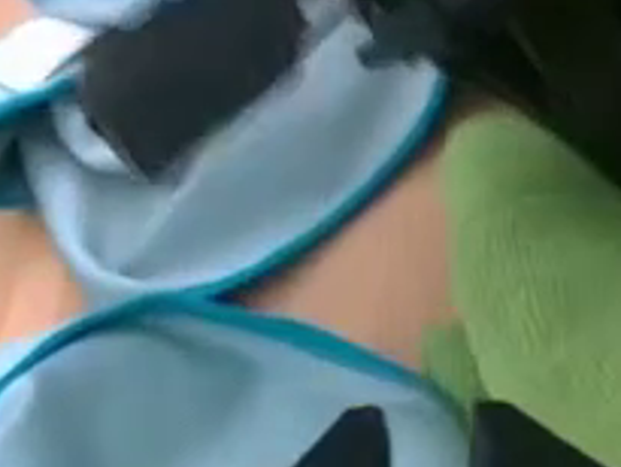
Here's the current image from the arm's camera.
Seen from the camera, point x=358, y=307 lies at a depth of 25.4 cm.
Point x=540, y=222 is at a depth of 20.8 cm.
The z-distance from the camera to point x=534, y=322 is 19.5 cm.
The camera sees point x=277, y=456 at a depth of 20.7 cm.
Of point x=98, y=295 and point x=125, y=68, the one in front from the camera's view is point x=125, y=68.
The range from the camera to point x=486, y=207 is 21.4 cm.
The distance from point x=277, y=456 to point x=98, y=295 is 10.3 cm.
